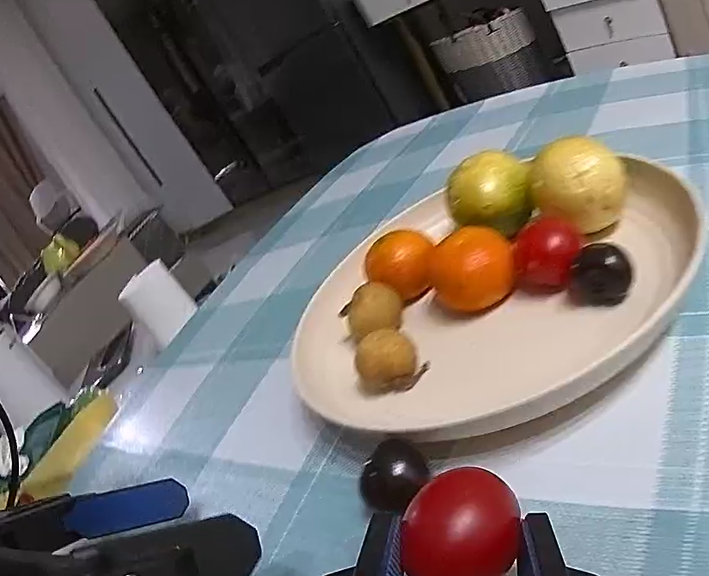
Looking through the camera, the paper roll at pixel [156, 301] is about 64 centimetres away.
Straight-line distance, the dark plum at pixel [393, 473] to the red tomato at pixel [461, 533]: 6 centimetres.
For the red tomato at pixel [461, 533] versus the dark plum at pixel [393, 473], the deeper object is the dark plum.
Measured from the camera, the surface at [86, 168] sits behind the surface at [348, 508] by 295 centimetres.
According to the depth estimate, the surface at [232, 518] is 13 centimetres from the camera.
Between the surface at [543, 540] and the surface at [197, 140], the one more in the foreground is the surface at [543, 540].
